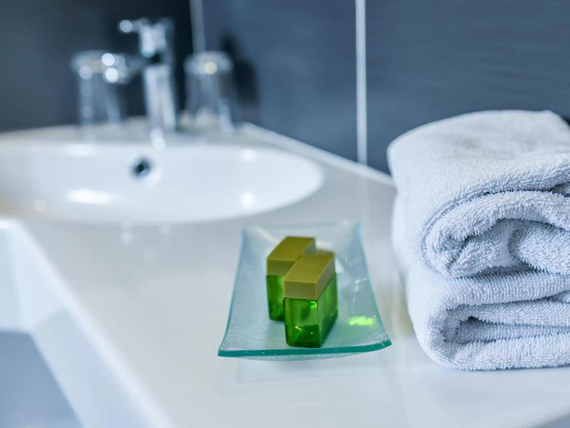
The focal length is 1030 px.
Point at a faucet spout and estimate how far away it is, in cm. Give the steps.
Pixel: (157, 69)
Edges: (147, 19), (167, 130)
Apparent span = √((167 - 147)² + (130 - 19)²) = 113 px
Physical span ≈ 15.1 cm
Distance = focal length × physical span / apparent span = 1030 × 15.1 / 113 = 137.6 cm
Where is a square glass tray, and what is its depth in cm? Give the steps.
Pixel: (270, 332)
Edges: (229, 312), (371, 286)
Apparent span = √((371 - 229)² + (312 - 286)²) = 144 px
Physical span ≈ 10.5 cm
Distance = focal length × physical span / apparent span = 1030 × 10.5 / 144 = 75.1 cm
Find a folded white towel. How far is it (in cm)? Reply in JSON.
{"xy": [511, 196], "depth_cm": 64.8}
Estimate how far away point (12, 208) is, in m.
1.355
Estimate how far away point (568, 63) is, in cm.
83.4
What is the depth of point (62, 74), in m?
1.420
